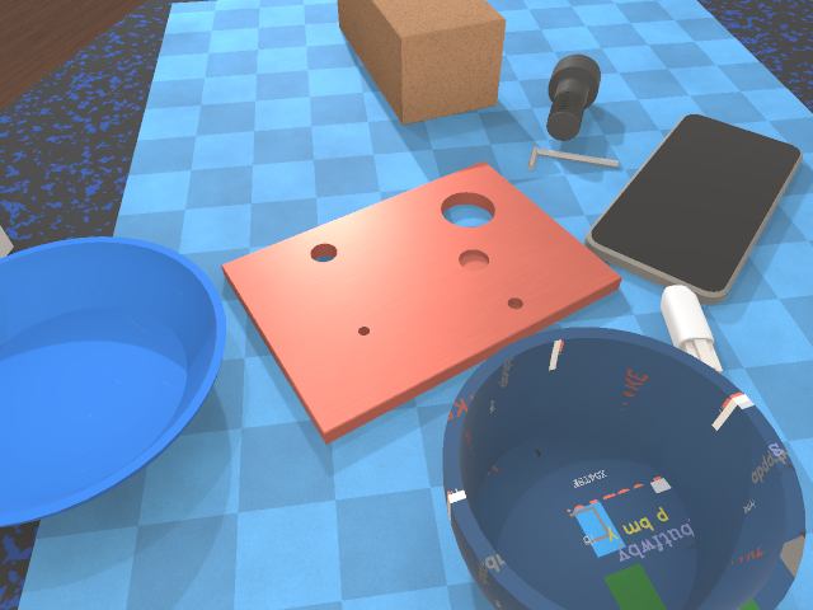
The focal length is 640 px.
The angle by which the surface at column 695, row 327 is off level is 0°.
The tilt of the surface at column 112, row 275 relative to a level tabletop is 51°.
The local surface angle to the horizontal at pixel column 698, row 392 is 86°.
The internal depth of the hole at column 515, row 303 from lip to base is 4 millimetres.
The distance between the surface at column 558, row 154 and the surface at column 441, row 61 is 89 millimetres.
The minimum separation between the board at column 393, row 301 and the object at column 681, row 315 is 19 millimetres.
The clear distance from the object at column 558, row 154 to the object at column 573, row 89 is 7 millimetres.
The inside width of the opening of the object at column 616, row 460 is 92 millimetres.
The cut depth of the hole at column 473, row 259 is 3 millimetres.
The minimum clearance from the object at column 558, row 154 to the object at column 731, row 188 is 12 millimetres.
